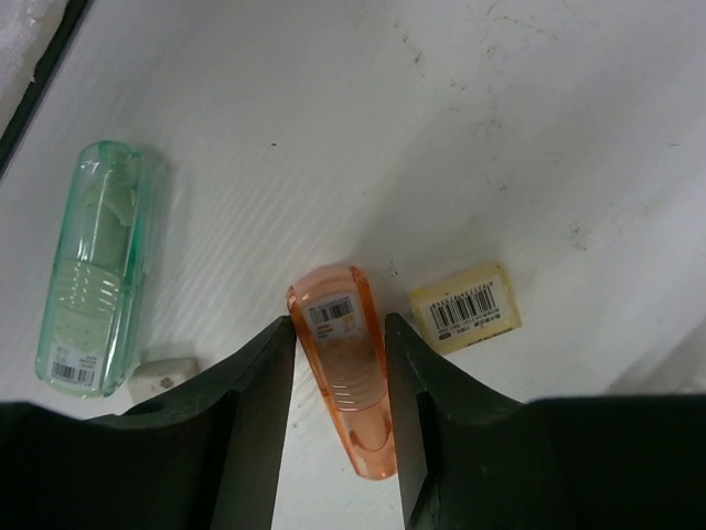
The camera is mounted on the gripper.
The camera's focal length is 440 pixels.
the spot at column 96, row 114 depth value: 127 millimeters.
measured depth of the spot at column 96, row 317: 135 millimeters.
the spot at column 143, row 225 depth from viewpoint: 134 millimeters.
